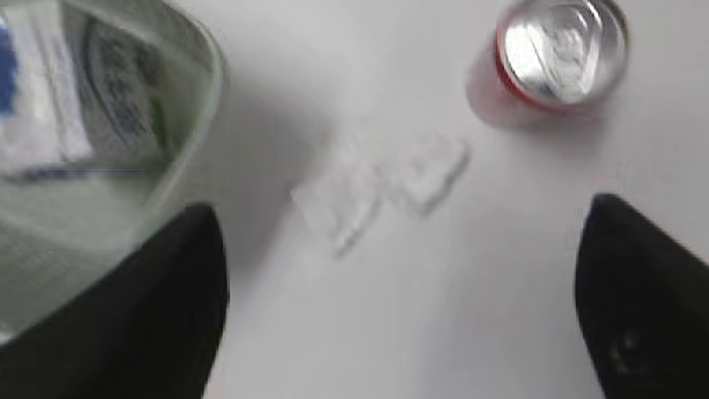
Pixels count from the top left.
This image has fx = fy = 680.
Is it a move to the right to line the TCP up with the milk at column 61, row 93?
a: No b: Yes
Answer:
a
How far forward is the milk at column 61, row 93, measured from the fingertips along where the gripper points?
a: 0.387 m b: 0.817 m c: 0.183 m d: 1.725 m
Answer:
c
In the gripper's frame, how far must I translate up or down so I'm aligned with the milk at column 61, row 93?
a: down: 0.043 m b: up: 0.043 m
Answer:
a
